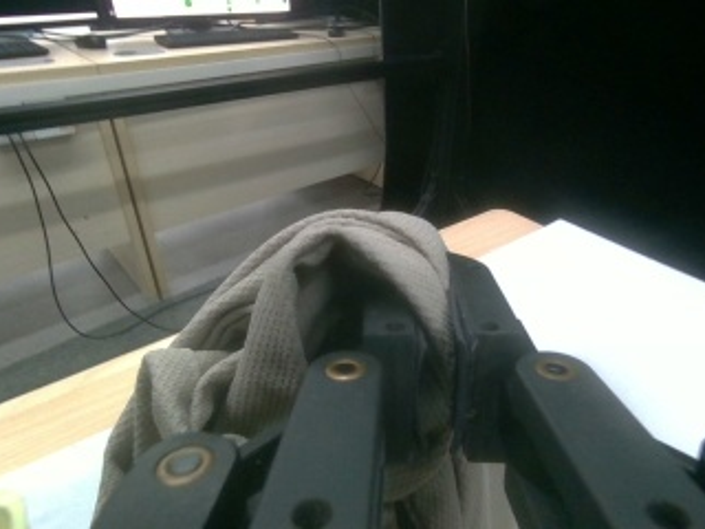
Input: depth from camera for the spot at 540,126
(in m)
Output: 1.274 m
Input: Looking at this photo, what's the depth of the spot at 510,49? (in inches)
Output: 50.7 in
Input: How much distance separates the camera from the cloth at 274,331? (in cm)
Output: 8.7 cm
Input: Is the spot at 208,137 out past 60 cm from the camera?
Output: Yes
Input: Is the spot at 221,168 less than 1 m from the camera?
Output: No
